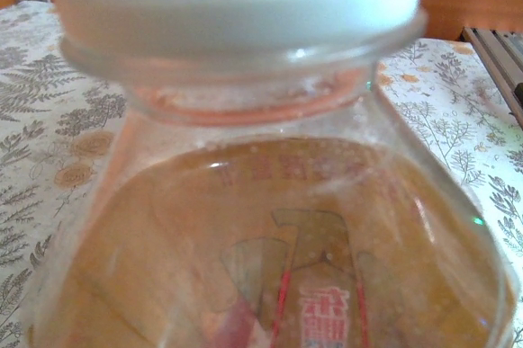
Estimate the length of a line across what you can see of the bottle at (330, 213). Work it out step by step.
True size ~ 28.6 cm
Endpoints: (76, 213), (479, 213)
Size in the image = 479 - 76 = 403 px
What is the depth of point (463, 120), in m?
0.355
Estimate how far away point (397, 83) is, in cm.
40.7
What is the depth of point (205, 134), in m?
0.312
